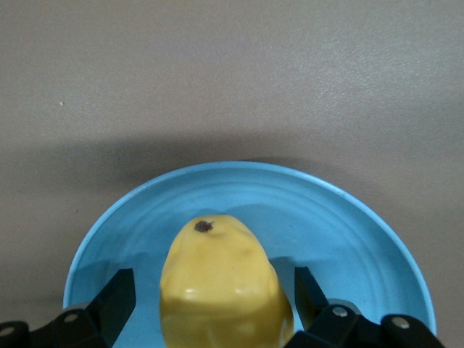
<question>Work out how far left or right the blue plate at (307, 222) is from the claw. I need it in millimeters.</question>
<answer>right 50 mm</answer>
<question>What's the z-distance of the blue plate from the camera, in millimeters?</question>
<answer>151 mm</answer>
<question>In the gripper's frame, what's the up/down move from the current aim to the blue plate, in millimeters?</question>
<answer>up 35 mm</answer>
